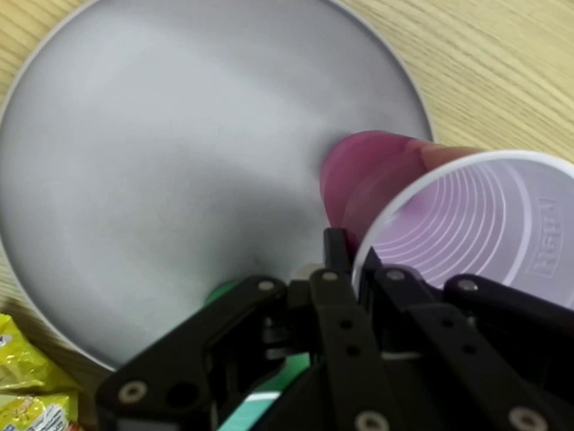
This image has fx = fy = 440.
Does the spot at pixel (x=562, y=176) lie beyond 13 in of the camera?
no
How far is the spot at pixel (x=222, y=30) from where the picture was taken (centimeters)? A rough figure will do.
~23 cm
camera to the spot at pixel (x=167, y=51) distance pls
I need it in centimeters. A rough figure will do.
~23 cm
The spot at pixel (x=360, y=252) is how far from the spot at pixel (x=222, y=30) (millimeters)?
~155 mm
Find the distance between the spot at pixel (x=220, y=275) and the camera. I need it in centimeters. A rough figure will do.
~28 cm
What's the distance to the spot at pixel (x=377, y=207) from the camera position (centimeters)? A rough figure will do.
~14 cm
